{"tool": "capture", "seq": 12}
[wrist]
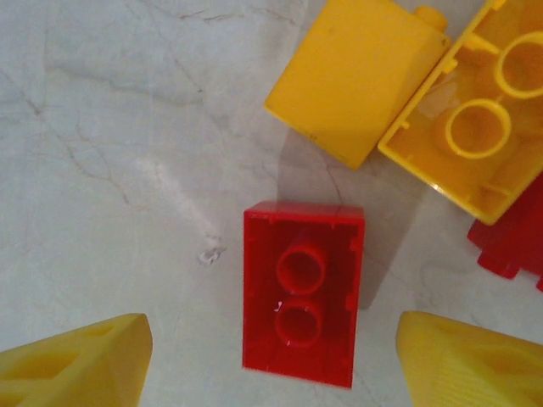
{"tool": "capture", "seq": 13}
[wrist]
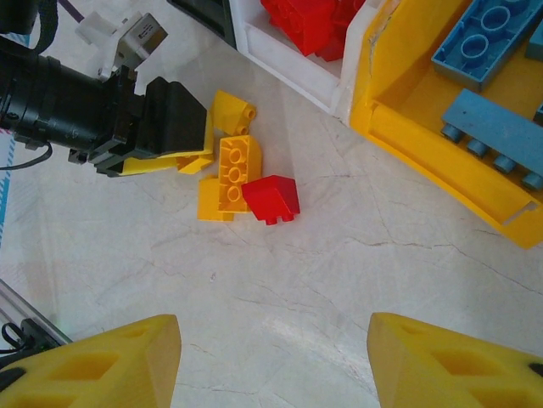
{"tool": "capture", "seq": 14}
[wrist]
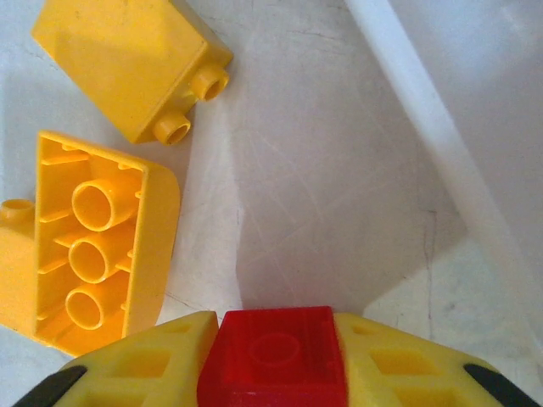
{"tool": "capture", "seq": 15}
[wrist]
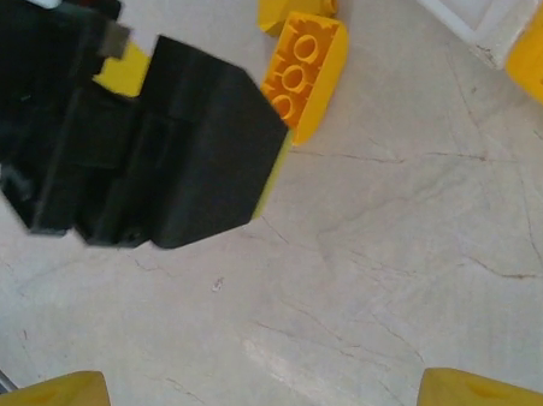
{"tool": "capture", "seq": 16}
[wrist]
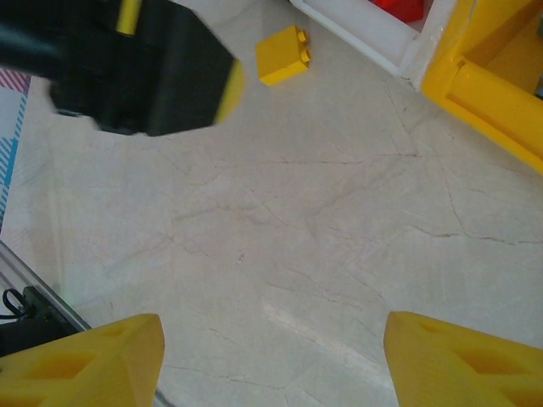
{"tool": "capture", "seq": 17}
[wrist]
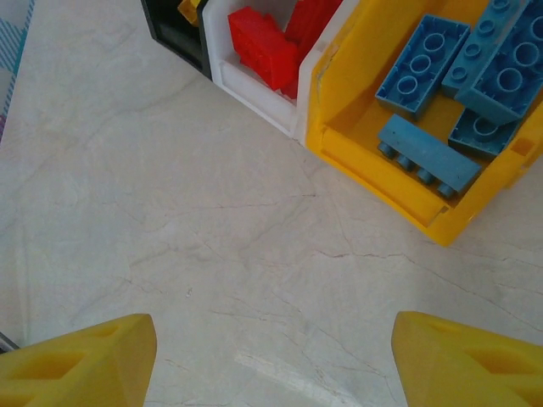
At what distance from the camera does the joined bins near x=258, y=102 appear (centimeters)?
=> 27.5
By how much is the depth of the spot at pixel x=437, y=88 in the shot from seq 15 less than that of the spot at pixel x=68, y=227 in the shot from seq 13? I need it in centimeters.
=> 24.5
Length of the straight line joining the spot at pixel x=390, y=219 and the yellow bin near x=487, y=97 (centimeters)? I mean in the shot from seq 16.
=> 9.0
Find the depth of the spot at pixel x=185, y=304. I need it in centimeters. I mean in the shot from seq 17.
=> 33.1
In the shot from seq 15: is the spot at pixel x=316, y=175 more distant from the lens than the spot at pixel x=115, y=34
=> yes
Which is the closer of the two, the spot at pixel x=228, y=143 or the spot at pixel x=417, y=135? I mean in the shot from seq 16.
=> spot at pixel x=417, y=135
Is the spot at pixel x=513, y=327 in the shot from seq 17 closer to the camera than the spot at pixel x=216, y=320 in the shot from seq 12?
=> no
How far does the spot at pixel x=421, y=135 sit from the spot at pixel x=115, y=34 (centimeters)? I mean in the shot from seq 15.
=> 15.8
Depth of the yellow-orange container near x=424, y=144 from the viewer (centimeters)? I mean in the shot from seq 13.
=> 18.4
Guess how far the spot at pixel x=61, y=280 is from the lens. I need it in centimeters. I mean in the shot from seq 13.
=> 47.7
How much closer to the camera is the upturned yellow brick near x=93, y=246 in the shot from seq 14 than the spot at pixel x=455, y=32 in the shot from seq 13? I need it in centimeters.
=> 9.9
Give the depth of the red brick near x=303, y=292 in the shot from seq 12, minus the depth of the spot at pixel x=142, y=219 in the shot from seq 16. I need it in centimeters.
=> -27.4
